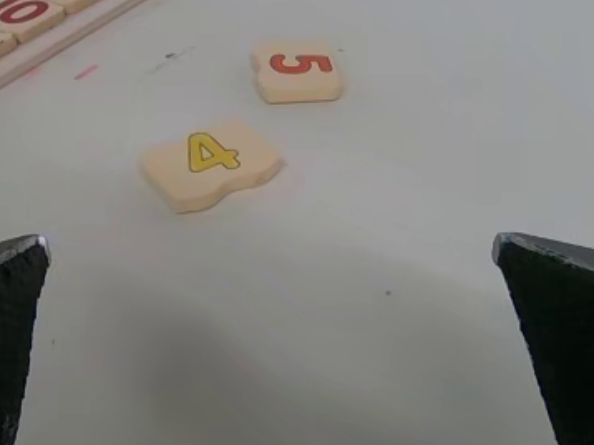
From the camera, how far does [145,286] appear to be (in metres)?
0.153

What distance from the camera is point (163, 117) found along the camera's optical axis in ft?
0.674

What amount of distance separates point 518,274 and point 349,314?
0.057 metres

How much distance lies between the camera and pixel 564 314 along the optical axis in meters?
0.088

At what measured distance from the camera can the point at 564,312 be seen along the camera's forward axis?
0.289 feet

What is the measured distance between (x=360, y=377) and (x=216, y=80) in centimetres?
12.6

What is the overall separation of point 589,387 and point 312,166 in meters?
0.118

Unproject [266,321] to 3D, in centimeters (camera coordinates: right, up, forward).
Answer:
(-0.7, -2.2, 14.8)

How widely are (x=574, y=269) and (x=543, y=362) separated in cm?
1.5

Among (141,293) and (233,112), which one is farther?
(233,112)

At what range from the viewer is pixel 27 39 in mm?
236

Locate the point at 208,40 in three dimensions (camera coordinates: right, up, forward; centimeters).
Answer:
(-3.4, 7.0, 24.3)

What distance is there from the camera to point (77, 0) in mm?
255

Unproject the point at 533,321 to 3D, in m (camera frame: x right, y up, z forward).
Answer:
(0.033, -0.014, 0.095)

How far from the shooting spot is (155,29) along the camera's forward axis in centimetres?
24.8

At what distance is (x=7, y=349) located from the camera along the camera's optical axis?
0.260ft

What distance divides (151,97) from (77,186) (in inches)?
1.97

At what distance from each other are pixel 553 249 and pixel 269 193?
0.326ft

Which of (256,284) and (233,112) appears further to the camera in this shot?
(233,112)

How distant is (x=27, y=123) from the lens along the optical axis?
0.199 meters
